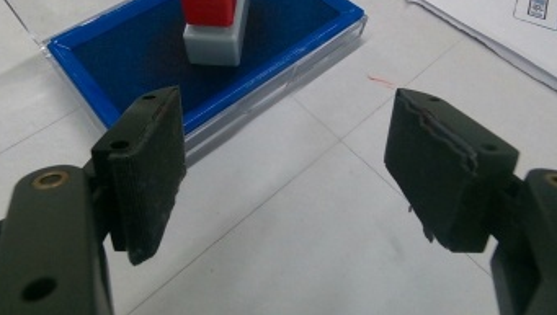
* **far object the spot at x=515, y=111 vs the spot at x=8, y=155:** The spot at x=515, y=111.
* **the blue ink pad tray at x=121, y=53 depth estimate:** 0.162 m.
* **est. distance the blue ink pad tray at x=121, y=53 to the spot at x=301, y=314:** 0.137 m.
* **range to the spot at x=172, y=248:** 0.134 m.
